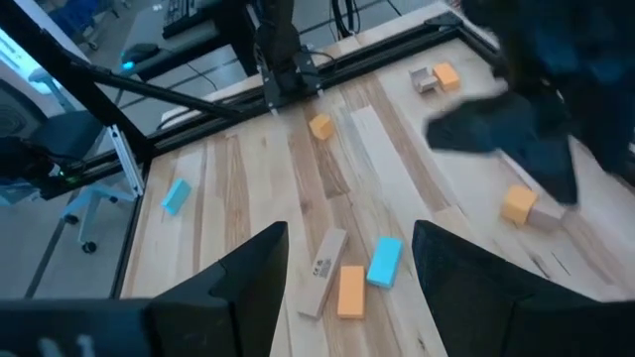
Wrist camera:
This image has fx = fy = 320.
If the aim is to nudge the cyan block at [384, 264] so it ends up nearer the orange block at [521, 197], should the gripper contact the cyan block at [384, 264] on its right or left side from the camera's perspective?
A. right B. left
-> B.
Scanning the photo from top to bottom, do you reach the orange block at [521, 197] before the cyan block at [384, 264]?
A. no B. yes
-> B.
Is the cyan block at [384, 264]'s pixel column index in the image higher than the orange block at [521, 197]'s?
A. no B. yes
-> A.
